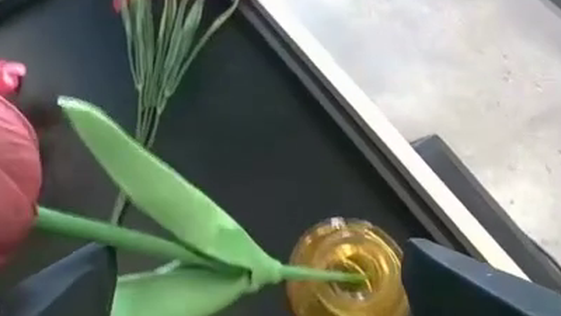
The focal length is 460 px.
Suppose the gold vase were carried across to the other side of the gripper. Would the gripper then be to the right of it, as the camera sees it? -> Yes
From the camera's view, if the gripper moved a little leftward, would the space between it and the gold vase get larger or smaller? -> Larger
